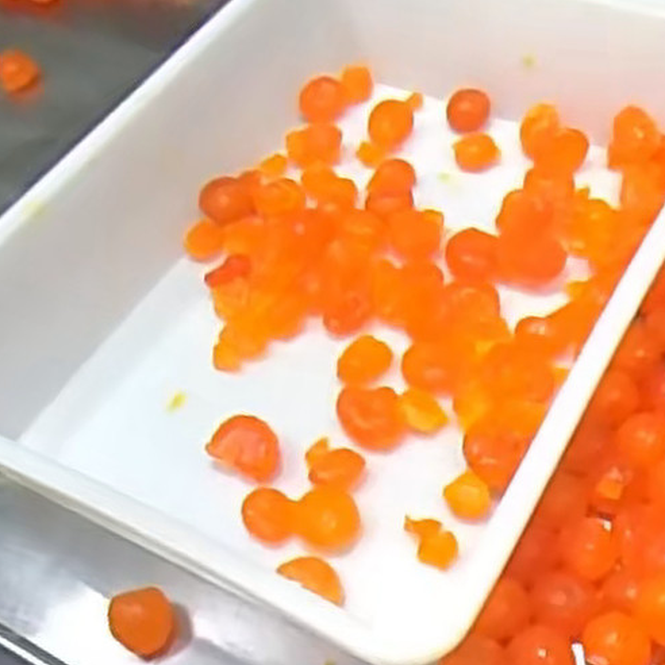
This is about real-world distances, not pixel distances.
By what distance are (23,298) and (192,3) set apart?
14.58 inches

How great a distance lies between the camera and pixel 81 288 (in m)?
0.577

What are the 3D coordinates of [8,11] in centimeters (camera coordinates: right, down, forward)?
(-24.7, -24.5, 82.7)

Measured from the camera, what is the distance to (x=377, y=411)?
532 millimetres

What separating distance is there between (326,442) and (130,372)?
0.118 meters

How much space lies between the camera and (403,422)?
0.531 meters

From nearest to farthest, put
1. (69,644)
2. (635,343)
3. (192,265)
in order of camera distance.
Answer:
(69,644) → (635,343) → (192,265)

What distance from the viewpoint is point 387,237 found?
60.5 cm

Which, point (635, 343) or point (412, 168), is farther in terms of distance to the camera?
point (412, 168)

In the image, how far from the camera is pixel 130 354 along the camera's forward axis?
0.580m

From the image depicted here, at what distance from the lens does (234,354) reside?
1.897 ft

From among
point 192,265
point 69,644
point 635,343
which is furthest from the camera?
point 192,265

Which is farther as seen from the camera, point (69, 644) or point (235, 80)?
point (235, 80)

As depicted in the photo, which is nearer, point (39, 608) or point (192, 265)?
point (39, 608)

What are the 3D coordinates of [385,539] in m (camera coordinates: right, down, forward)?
(0.026, 0.099, 0.495)

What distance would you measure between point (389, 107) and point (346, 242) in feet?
0.414

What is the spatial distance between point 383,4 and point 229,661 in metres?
0.411

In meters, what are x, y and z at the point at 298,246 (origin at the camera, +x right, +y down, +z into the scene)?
(-0.019, -0.049, 0.599)

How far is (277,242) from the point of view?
1.977ft

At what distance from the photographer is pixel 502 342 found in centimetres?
54.3

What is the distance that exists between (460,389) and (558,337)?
0.066m

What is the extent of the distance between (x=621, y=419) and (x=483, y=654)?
5.80 inches

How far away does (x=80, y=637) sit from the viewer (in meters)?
0.491
